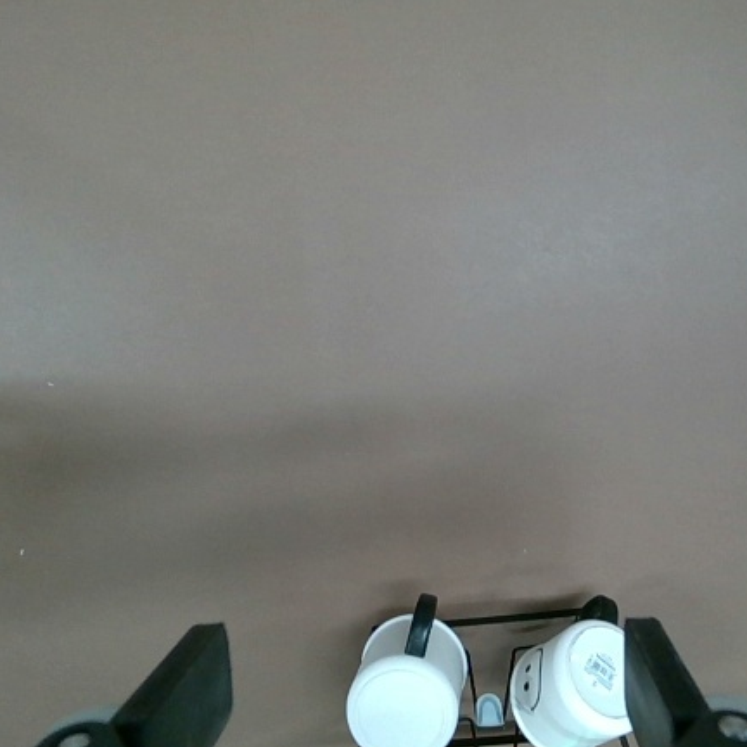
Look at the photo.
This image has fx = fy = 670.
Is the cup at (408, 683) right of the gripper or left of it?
left

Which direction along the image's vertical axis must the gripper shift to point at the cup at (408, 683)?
down

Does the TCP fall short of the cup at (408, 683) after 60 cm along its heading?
No.

